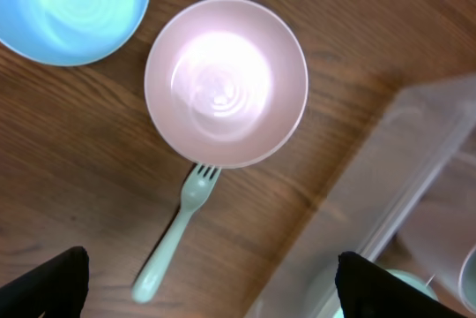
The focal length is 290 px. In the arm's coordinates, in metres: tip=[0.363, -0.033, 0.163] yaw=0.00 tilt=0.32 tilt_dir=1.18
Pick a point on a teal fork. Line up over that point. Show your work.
Teal fork: at (201, 179)
Going straight down, the gripper lands at: (191, 166)
Gap right in the image: about 0.009 m
Gap up in the image: about -0.011 m
Image right, in the arm's axes = (cos(yaw), sin(yaw)) = (cos(0.00), sin(0.00)) = (1.000, 0.000)
Image up, in the arm's axes = (-sin(yaw), cos(yaw)) = (0.000, 1.000)
Move = gap right * image right + gap up * image up = 0.009 * (1.000, 0.000) + (-0.011) * (0.000, 1.000) = (0.009, -0.011) m
New position = tip + move = (0.363, -0.033) + (0.009, -0.011) = (0.372, -0.044) m
Distance to move = sqrt(0.009^2 + (-0.011)^2) = 0.014 m
Lined up already (within 0.02 m)? 0.014 < 0.02, so yes
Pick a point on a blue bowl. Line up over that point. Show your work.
Blue bowl: at (62, 32)
Going straight down, the gripper lands at: (191, 166)
Gap right in the image: about -0.104 m
Gap up in the image: about 0.112 m
Image right, in the arm's axes = (cos(yaw), sin(yaw)) = (cos(0.00), sin(0.00)) = (1.000, 0.000)
Image up, in the arm's axes = (-sin(yaw), cos(yaw)) = (0.000, 1.000)
Move = gap right * image right + gap up * image up = -0.104 * (1.000, 0.000) + 0.112 * (0.000, 1.000) = (-0.104, 0.112) m
New position = tip + move = (0.363, -0.033) + (-0.104, 0.112) = (0.259, 0.079) m
Distance to move = sqrt((-0.104)^2 + 0.112^2) = 0.153 m
Lined up already (within 0.02 m)? 0.153 >= 0.02, so no
